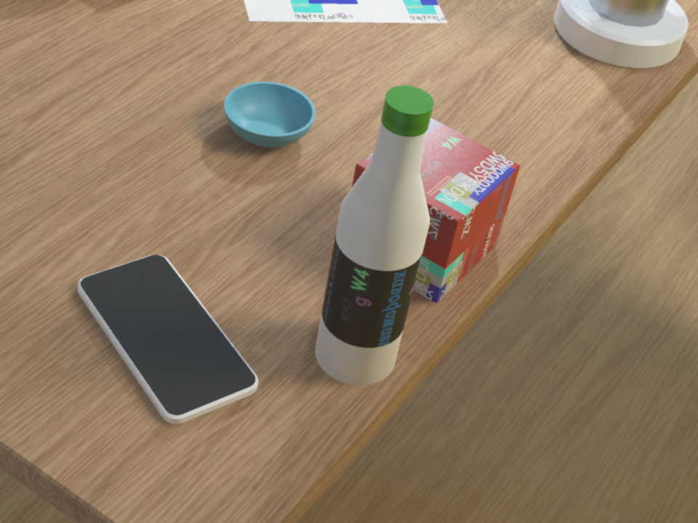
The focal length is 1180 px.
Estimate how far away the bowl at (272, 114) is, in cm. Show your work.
Actual span ≈ 8.1 cm
Edge pixels: (225, 114), (315, 114)
Apparent span = 315 − 225 = 90 px
Depth = focal length × actual span / apparent span = 1180 × 8.1 / 90 = 106.2 cm
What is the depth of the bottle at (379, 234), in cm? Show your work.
Actual span ≈ 5.8 cm
Edge pixels: (337, 224), (423, 245)
Apparent span = √((423 − 337)² + (245 − 224)²) = 89 px
Depth = focal length × actual span / apparent span = 1180 × 5.8 / 89 = 76.9 cm
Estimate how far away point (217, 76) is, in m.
1.107
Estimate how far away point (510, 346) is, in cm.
202.1
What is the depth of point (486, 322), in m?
2.057
